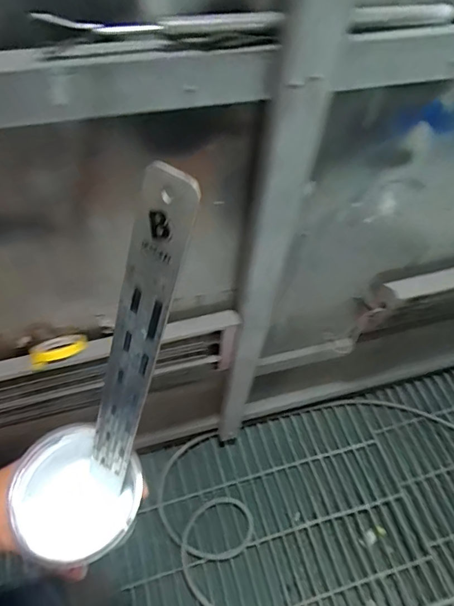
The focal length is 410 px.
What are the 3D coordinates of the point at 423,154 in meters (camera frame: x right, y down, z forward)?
(0.310, -0.234, 0.651)

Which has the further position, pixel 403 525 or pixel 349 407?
pixel 349 407

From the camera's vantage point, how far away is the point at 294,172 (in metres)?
0.505

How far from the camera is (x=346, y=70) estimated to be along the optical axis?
0.427 metres

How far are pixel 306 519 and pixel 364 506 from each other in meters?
0.201

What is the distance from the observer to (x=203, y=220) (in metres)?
0.649

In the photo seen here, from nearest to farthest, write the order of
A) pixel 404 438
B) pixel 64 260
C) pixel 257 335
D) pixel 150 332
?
pixel 150 332
pixel 64 260
pixel 257 335
pixel 404 438

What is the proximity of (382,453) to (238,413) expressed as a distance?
1.861ft

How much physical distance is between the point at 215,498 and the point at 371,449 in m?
0.587

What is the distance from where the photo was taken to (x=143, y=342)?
23.1cm

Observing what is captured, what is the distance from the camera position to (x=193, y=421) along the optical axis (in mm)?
1301

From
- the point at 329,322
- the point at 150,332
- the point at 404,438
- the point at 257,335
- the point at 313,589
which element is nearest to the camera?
the point at 150,332

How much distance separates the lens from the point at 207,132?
49.5cm

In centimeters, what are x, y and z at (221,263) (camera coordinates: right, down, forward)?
(-1.0, -7.1, 74.2)

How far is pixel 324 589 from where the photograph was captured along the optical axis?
1240mm

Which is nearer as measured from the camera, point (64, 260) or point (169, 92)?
point (169, 92)

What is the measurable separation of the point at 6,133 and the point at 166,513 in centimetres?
123.7

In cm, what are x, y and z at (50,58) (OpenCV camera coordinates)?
(-15.6, -21.5, 36.4)

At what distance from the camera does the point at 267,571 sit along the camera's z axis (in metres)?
1.254

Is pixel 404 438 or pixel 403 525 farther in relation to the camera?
pixel 404 438

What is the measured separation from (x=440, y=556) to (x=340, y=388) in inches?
23.09

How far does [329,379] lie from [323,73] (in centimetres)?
110.1

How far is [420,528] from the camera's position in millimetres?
1346
